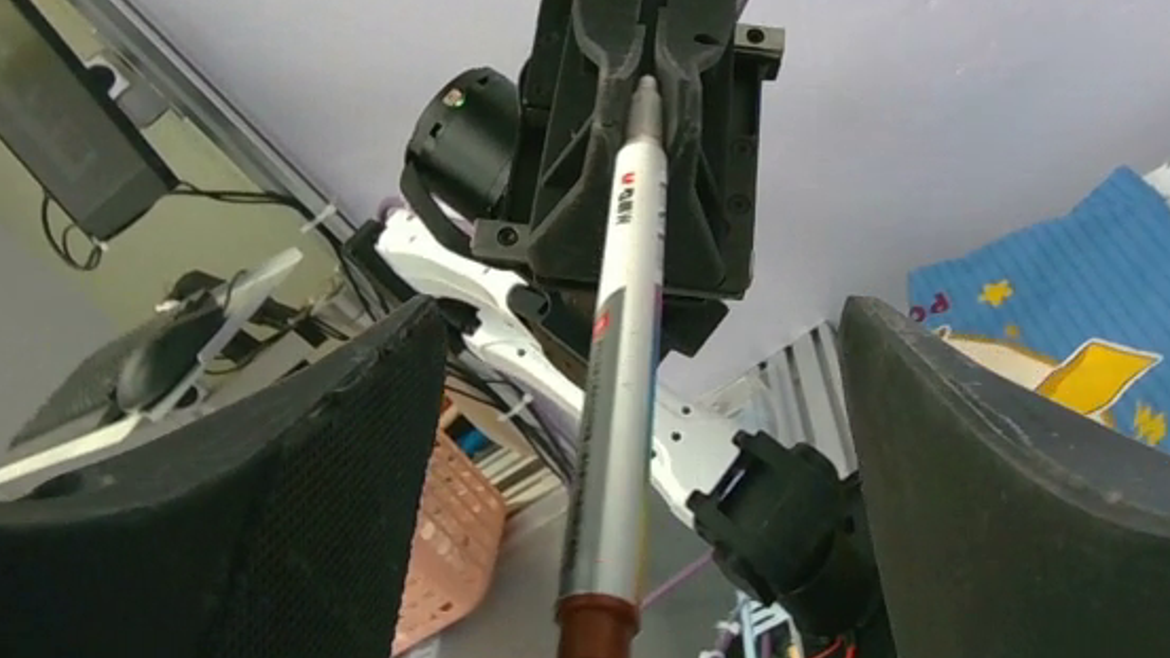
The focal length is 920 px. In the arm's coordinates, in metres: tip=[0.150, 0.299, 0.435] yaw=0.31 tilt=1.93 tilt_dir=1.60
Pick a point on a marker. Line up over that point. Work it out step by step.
Marker: at (601, 549)
Spot straight below the gripper: (646, 313)
Gap right in the image ~ -0.006 m
Gap up in the image ~ -0.046 m
Image right, in the arm's axes = (cos(yaw), sin(yaw)) = (cos(0.31), sin(0.31)) = (0.952, 0.305)
Image up, in the arm's axes = (-sin(yaw), cos(yaw)) = (-0.305, 0.952)
Move = gap right * image right + gap up * image up = -0.006 * (0.952, 0.305) + (-0.046) * (-0.305, 0.952) = (0.008, -0.046) m
New position = tip + move = (0.150, 0.299) + (0.008, -0.046) = (0.158, 0.253) m
Length of the move = sqrt(0.008**2 + (-0.046)**2) = 0.047 m
Lined up to begin with (within 0.02 m)? 0.047 >= 0.02, so no
